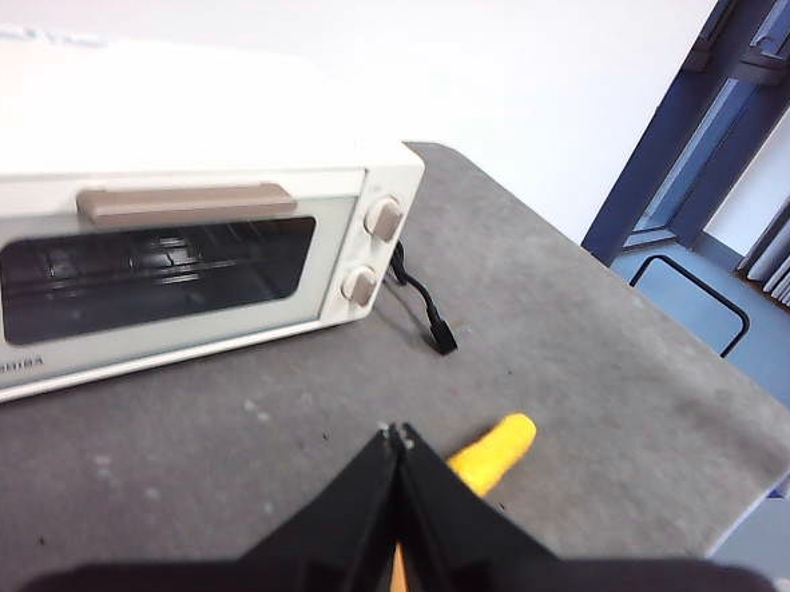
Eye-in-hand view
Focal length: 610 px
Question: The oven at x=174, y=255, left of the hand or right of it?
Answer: left

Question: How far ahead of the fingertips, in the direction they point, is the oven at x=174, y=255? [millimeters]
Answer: 310 mm

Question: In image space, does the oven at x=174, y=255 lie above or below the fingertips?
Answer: above

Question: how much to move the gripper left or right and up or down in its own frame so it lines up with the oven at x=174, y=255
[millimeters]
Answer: 157 mm to the left, 35 mm down

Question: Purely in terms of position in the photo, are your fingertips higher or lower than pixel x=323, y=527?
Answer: higher

